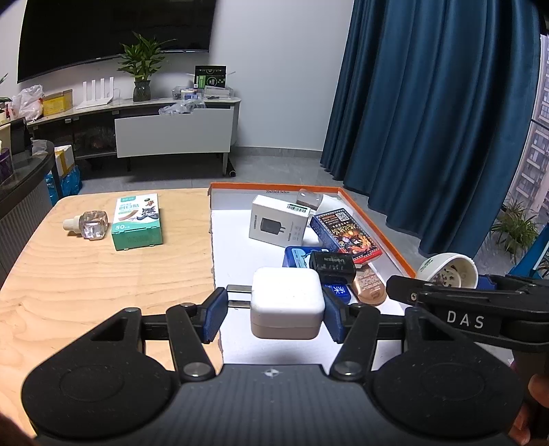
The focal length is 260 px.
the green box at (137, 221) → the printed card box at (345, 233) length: 27 cm
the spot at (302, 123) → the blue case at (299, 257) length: 165 cm
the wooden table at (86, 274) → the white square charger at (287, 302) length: 27 cm
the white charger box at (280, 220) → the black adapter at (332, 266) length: 10 cm
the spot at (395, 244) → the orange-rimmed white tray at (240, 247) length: 99 cm
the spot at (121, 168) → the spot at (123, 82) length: 56 cm
